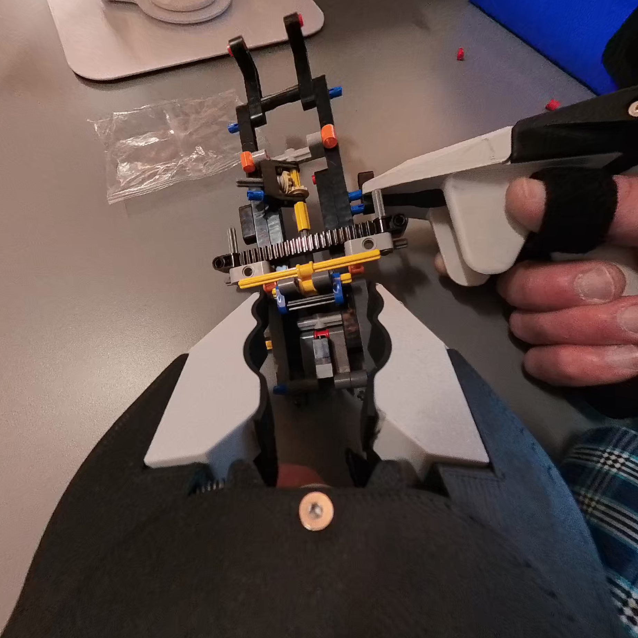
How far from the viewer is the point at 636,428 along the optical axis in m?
0.138

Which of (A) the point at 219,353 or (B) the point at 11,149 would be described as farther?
(B) the point at 11,149

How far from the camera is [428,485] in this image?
2.45 inches

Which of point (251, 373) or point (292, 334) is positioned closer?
point (251, 373)

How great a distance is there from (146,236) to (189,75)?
15.8 centimetres

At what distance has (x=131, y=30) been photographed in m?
0.240

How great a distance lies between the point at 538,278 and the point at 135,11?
390mm

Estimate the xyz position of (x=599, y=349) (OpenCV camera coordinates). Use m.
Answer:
(0.121, 0.013, 0.121)

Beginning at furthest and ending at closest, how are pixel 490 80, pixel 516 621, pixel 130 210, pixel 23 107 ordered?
pixel 490 80
pixel 23 107
pixel 130 210
pixel 516 621

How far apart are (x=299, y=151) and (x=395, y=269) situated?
9.1cm

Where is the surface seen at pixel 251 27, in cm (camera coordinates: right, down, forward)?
(-6.2, -26.6, 25.3)

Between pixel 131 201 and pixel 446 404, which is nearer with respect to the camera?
pixel 446 404

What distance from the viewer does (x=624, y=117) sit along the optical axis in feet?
0.321

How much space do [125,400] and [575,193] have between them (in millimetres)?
223

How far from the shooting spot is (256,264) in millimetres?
140

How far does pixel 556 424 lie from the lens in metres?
0.157

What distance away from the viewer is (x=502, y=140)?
0.115 meters

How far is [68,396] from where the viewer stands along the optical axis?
0.145m

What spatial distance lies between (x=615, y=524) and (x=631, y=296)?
0.087 m

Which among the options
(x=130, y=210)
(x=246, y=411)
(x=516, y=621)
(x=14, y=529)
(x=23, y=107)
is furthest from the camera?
(x=23, y=107)

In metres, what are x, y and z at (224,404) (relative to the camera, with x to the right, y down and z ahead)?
(-0.025, 0.023, 0.073)

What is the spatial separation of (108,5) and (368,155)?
10.98 inches

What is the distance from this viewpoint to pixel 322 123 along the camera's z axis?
0.488ft
